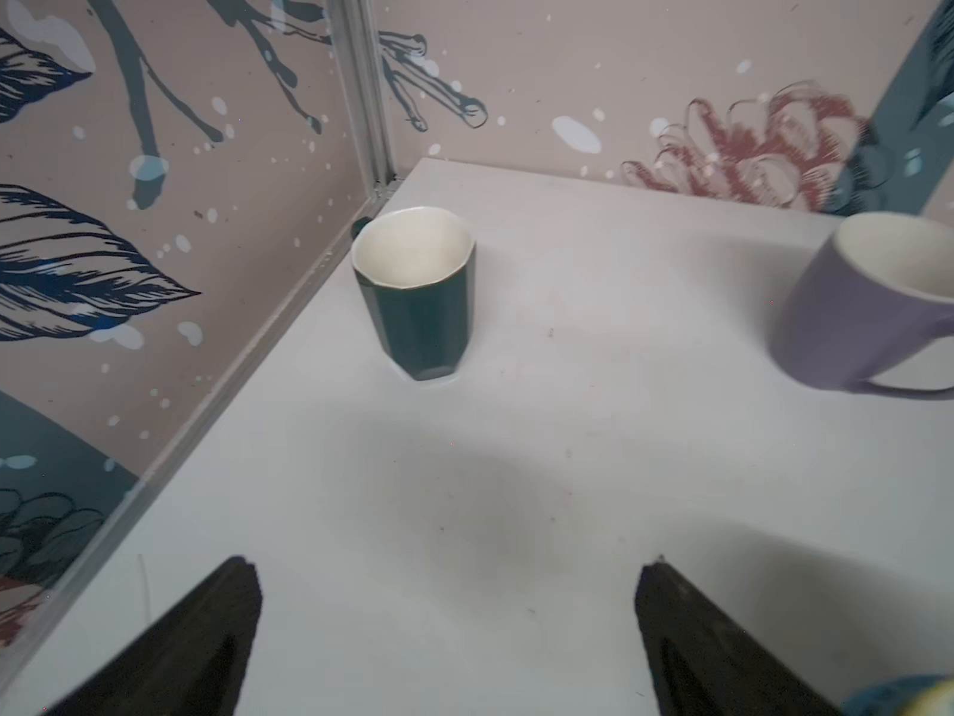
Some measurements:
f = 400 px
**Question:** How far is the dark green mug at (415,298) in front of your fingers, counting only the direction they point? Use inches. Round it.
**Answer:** Approximately 7 inches.

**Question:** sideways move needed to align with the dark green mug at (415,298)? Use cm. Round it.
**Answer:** It's 2 centimeters left.

